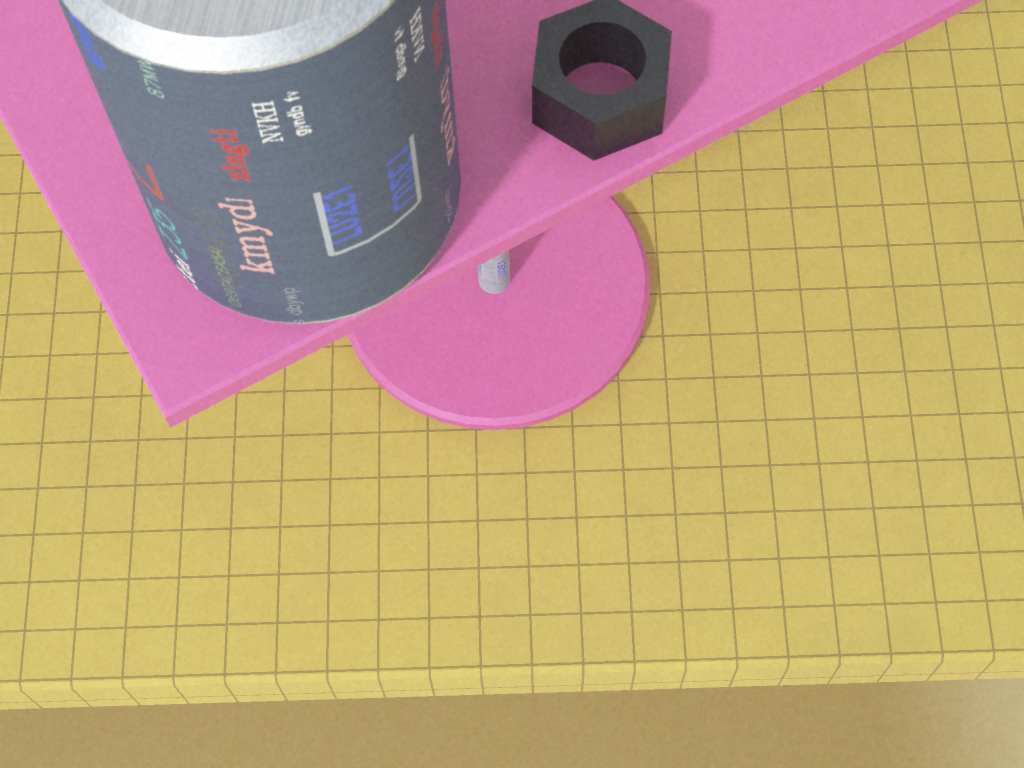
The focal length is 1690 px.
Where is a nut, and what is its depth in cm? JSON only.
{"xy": [600, 43], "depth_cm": 41.6}
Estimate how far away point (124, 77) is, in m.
0.310
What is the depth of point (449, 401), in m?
0.598
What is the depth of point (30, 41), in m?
0.429
